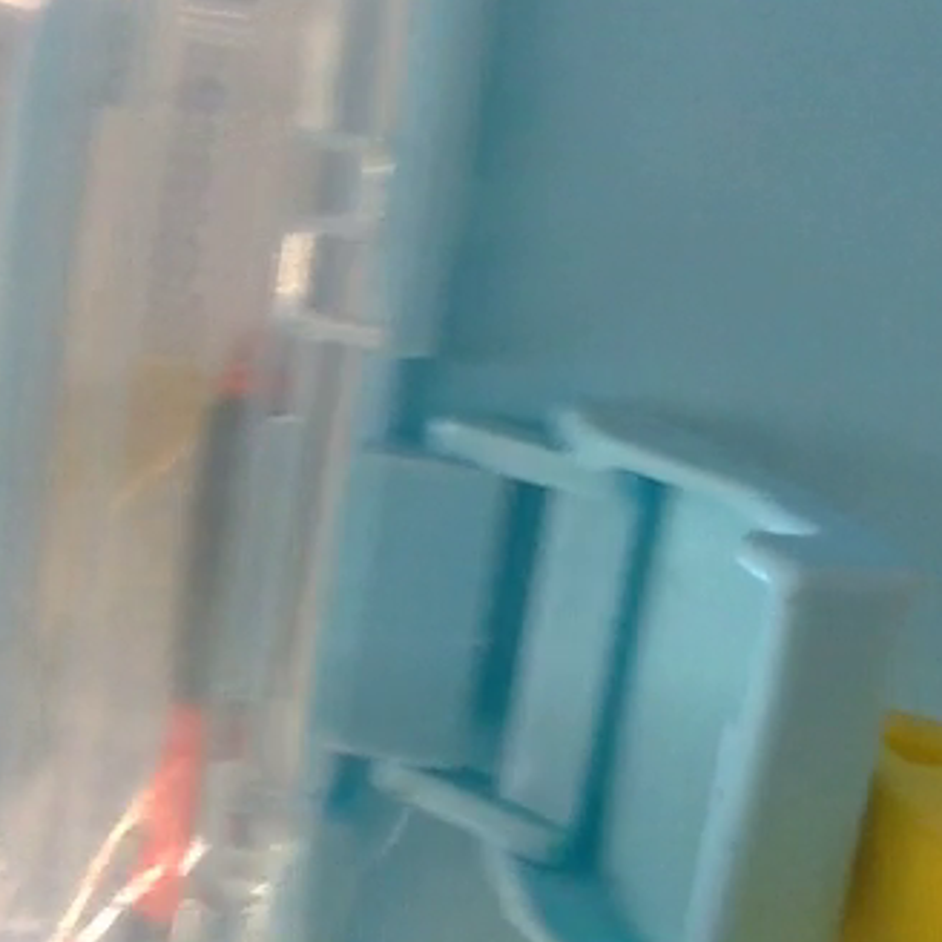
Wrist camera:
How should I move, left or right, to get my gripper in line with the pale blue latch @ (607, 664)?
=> Confirmed: right.
